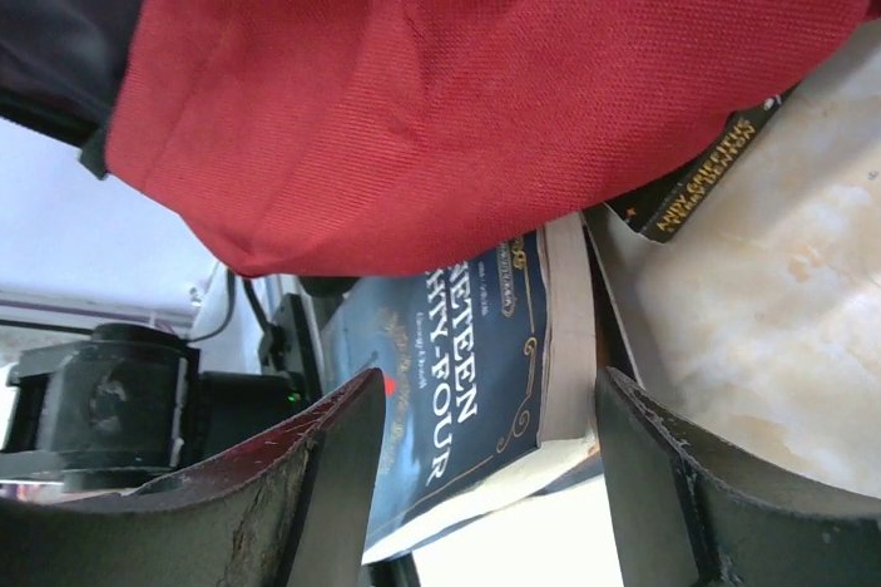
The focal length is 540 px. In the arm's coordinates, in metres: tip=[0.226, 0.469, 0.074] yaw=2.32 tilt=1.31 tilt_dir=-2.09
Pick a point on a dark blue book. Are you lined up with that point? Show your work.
Dark blue book: at (469, 326)
Where the gripper would land if lowered straight down: (527, 384)
Offset right in the picture: about -0.036 m
Offset up in the picture: about 0.026 m
Picture right, in the arm's axes = (cos(yaw), sin(yaw)) = (cos(2.32), sin(2.32)) = (-0.681, 0.732)
Picture up, in the arm's axes = (-sin(yaw), cos(yaw)) = (-0.732, -0.681)
Move = offset right * picture right + offset up * picture up = -0.036 * (-0.681, 0.732) + 0.026 * (-0.732, -0.681) = (0.005, -0.044) m
New position = tip + move = (0.226, 0.469) + (0.005, -0.044) = (0.231, 0.425) m
Distance to move = sqrt(0.005^2 + (-0.044)^2) = 0.044 m
Lined up (within 0.02 m)? 0.044 >= 0.02, so no
